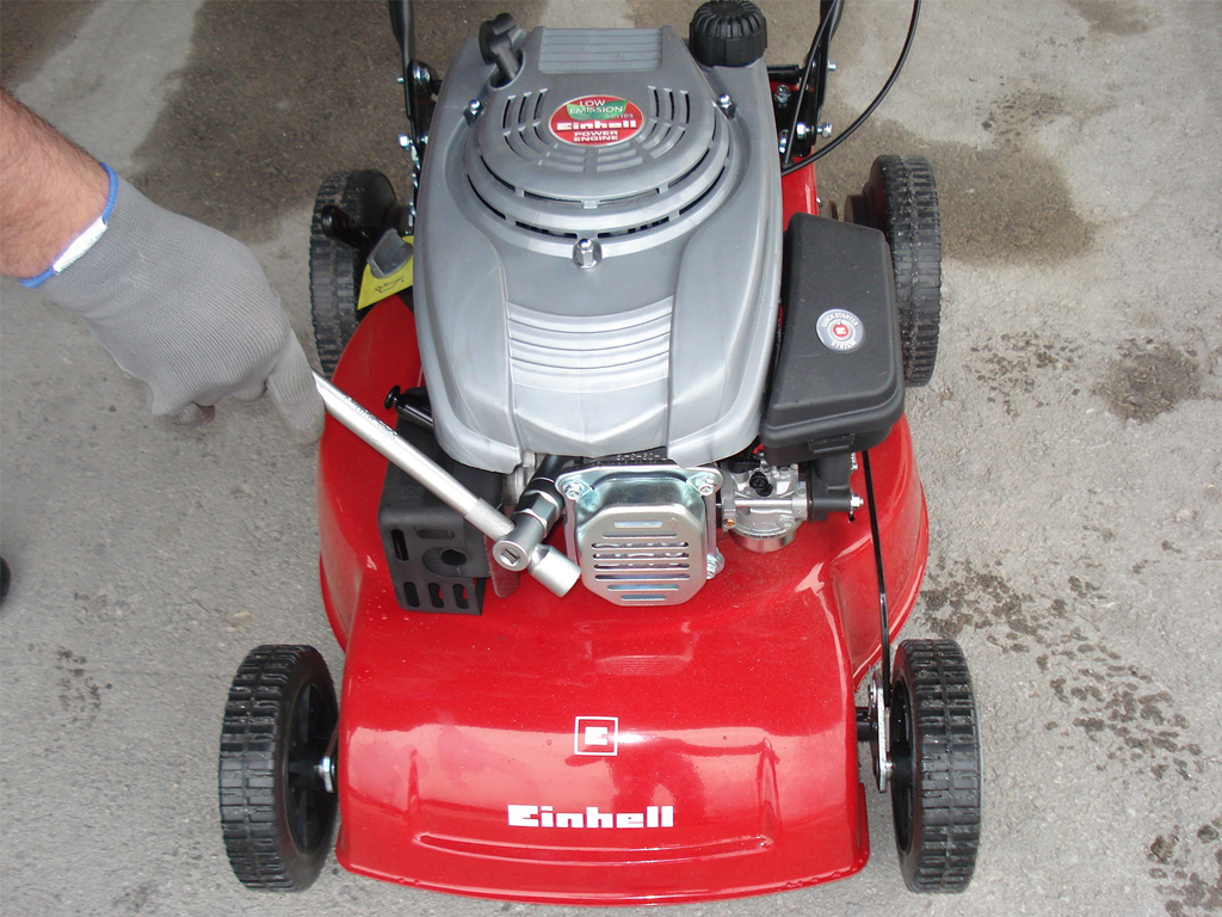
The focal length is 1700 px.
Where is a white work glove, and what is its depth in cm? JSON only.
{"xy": [187, 315], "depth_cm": 110.0}
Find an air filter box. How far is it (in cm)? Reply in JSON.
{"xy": [833, 344], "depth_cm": 110.5}
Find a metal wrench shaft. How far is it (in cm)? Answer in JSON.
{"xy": [444, 486], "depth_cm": 109.3}
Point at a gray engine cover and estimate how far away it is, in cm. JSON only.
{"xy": [643, 229], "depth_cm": 110.9}
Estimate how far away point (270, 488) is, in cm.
161.5
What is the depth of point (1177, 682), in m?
1.409
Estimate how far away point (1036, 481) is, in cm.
156.8
